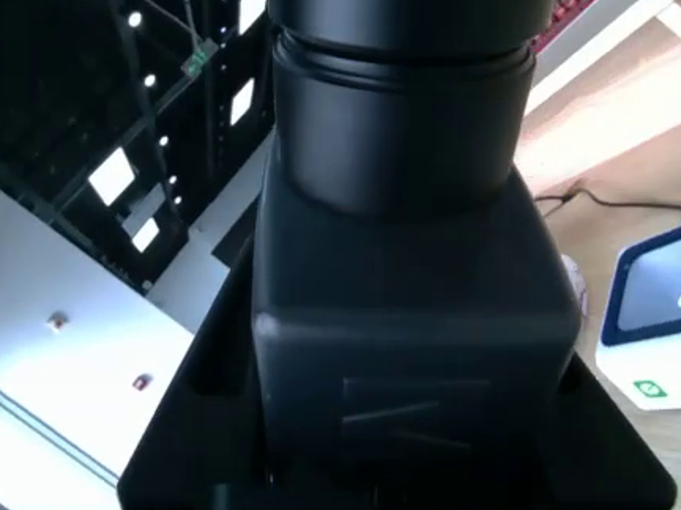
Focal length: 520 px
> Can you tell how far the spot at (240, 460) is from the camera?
Roughly 7.0cm.
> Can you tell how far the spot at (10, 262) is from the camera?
Roughly 369.3cm.
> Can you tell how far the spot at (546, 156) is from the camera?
Roughly 84.7cm.
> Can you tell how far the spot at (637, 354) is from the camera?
Roughly 36.0cm.
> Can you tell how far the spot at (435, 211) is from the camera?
Roughly 6.9cm.
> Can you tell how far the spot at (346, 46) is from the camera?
Roughly 5.8cm.
